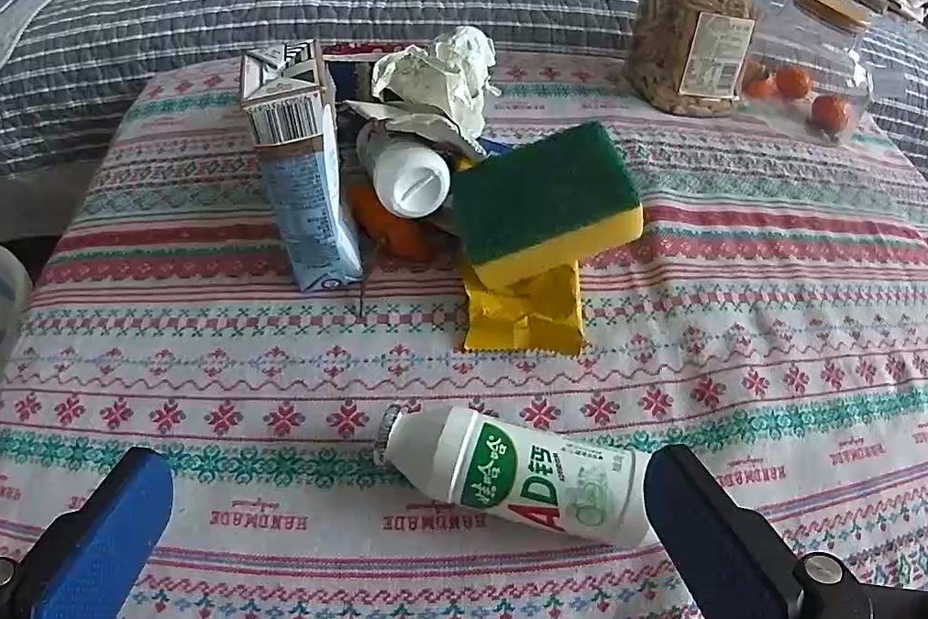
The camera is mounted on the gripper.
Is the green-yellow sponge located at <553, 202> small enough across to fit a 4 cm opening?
No.
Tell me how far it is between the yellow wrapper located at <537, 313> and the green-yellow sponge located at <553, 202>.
It comes to 5.3 cm.
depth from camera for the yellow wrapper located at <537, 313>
The depth is 26.7 cm.
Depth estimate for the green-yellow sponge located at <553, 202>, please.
It's 25.6 cm away.
